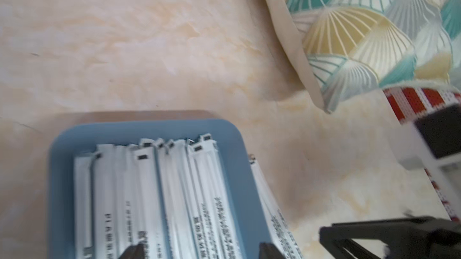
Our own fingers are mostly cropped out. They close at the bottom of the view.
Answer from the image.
In image space, the end effector points at the patterned pillow at (x=374, y=3) after moving up.
In the photo, the patterned pillow at (x=374, y=3) is found to the right of the gripper.
In the gripper's forward direction, the gap from the tips to the shallow slate-blue plastic storage box at (x=78, y=140) measures 10.6 centimetres.
The forward offset of the patterned pillow at (x=374, y=3) from the gripper's fingertips along the approach axis is 25.3 centimetres.
Lining my fingers up with the shallow slate-blue plastic storage box at (x=78, y=140) takes a sideways move of 10.7 centimetres left.
